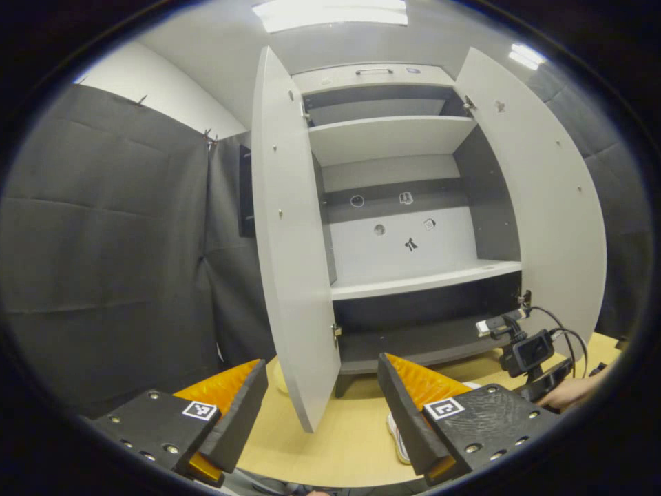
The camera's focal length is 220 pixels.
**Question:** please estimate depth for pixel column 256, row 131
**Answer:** 22.6 cm

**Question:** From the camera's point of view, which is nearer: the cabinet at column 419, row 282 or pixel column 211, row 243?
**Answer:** the cabinet at column 419, row 282

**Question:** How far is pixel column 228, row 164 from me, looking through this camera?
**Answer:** 92.2 cm

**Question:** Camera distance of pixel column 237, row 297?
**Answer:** 84.8 cm

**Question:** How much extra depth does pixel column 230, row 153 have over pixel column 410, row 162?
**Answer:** 23.6 cm

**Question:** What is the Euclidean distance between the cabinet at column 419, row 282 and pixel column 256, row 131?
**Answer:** 42.3 cm

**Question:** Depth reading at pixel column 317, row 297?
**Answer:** 35.3 cm

